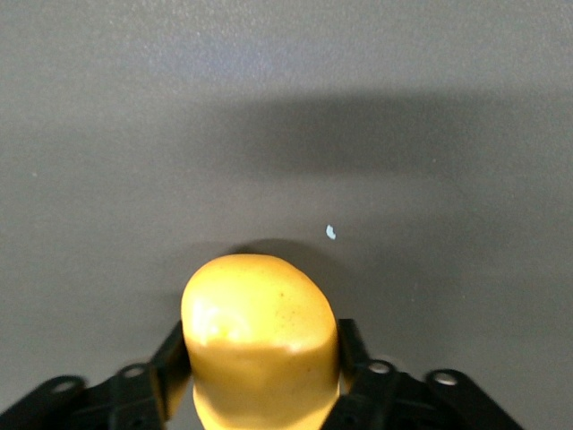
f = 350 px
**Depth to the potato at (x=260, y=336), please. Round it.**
12 cm

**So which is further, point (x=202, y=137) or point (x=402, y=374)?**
Point (x=202, y=137)

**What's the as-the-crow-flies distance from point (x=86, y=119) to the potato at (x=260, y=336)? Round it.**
11 cm

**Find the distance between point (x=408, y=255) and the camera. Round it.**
15 cm

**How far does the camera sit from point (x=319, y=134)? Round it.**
13 cm

